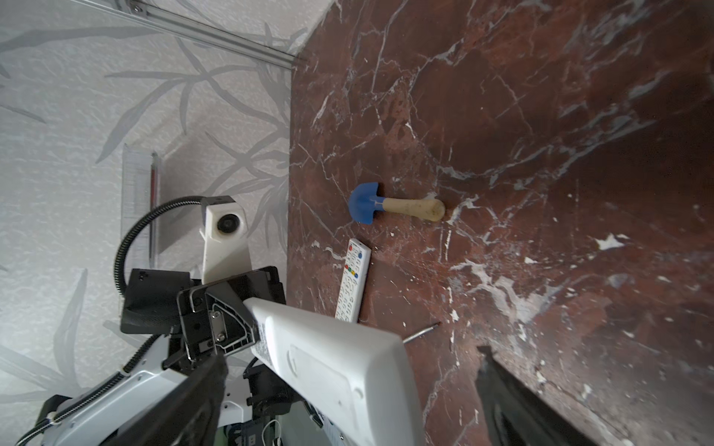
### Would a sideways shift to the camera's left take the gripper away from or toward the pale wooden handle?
Away from

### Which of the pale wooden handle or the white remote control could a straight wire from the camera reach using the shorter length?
The pale wooden handle

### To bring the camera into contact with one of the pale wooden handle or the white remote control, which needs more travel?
The white remote control

